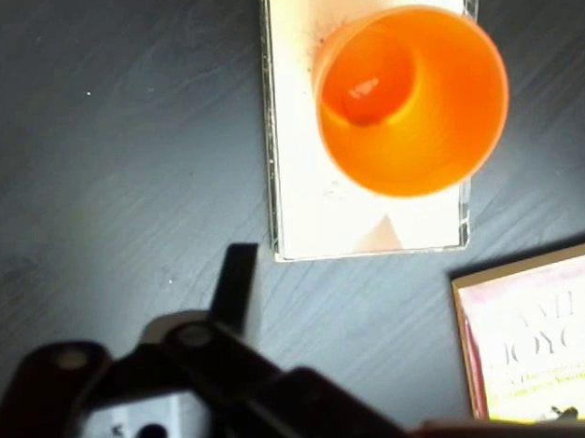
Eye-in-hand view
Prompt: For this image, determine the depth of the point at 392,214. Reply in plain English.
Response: Estimated at 37.0 centimetres.

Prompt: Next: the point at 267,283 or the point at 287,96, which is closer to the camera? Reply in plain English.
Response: The point at 287,96 sits closer.

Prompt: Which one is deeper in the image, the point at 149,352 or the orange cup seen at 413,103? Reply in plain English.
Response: The orange cup seen at 413,103 is the farther one.

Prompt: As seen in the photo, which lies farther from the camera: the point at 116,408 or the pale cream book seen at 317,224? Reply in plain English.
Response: My answer is the pale cream book seen at 317,224.

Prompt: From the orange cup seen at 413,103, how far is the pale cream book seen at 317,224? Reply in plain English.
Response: Roughly 8.2 centimetres.

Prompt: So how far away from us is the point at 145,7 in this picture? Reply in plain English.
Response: Depth: 33.1 centimetres.

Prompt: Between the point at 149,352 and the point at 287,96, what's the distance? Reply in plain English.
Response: Roughly 23.9 centimetres in a straight line.

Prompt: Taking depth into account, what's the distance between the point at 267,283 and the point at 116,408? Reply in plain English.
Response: About 28.2 centimetres apart.

